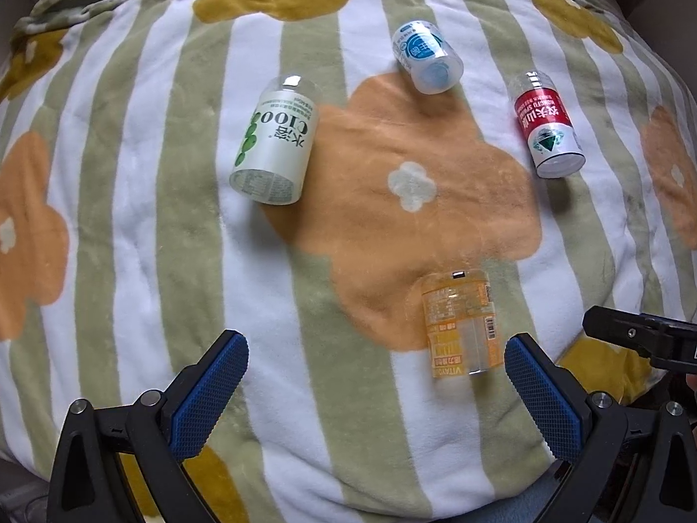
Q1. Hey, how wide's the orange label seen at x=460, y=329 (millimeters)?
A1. 52 mm.

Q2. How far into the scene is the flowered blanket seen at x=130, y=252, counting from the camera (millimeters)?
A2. 236 mm.

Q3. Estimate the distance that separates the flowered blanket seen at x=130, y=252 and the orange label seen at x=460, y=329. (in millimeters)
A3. 319 mm.

